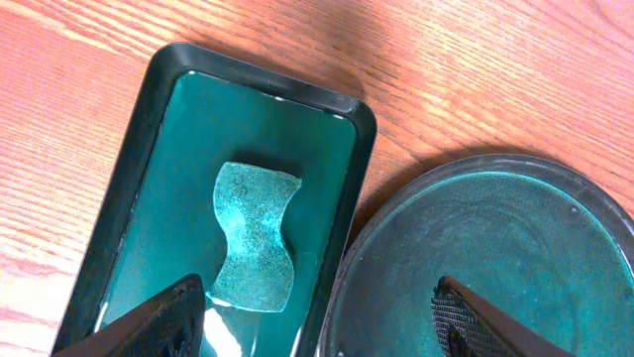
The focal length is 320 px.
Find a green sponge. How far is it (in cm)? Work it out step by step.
Location: (254, 189)
Edges: (248, 309), (258, 168)
Span in pixels = √((258 − 248)² + (309 − 168)²) = 141 px
True span ≈ 11.1 cm
Distance from the camera = focal length × true span / span in pixels = 320 × 11.1 / 141 = 25.2 cm
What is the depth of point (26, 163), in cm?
26.7
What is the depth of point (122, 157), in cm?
24.2
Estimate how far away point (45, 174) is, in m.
0.269
